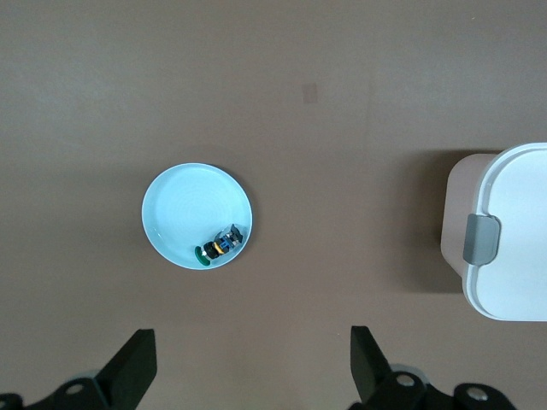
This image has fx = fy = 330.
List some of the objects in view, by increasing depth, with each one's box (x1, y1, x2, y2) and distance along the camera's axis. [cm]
1. white plastic storage box: [441, 143, 547, 321], 38.9 cm
2. small toy figure: [195, 224, 243, 266], 54.8 cm
3. light blue plate: [142, 163, 252, 270], 56.3 cm

